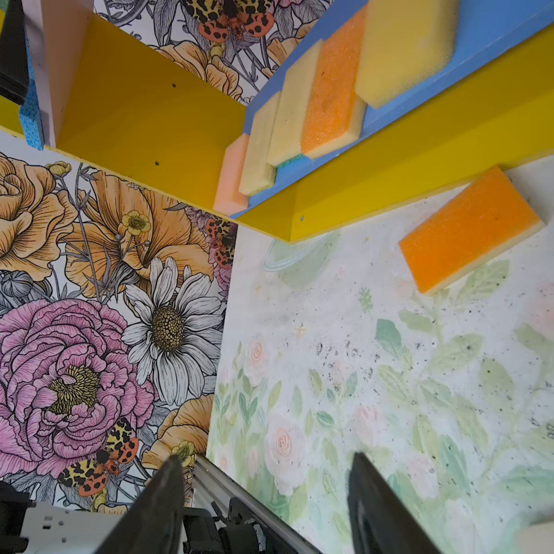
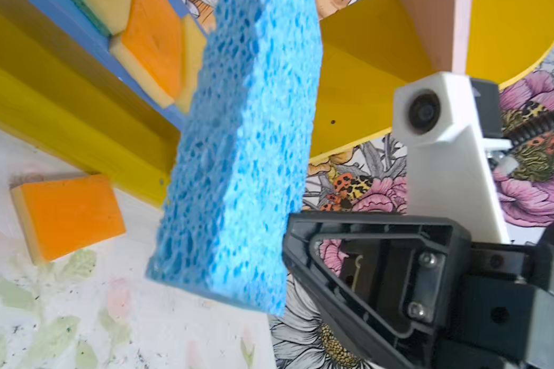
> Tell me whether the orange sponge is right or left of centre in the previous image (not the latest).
right
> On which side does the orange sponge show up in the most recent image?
left
